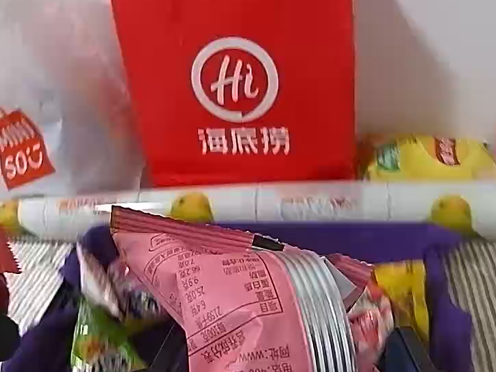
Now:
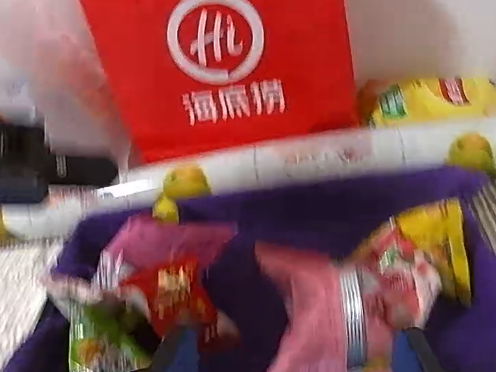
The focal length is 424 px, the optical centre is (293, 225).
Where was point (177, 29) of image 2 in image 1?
[200, 68]
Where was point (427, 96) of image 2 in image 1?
[421, 154]
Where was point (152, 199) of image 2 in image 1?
[160, 218]
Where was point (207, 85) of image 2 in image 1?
[222, 123]
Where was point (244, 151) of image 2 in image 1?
[248, 186]
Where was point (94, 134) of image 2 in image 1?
[113, 151]
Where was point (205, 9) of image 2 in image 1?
[228, 53]
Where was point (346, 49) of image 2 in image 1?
[350, 106]
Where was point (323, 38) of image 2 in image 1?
[331, 93]
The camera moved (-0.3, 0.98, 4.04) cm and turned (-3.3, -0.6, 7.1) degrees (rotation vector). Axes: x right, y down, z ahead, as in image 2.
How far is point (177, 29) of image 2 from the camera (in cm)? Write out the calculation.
Same point in image 1: (200, 68)
Lens distortion: too large to triangulate
Depth by eye ≈ 32.4 cm
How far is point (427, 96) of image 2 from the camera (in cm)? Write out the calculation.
Same point in image 1: (421, 154)
Lens distortion: too large to triangulate
Depth by eye ≈ 40.5 cm
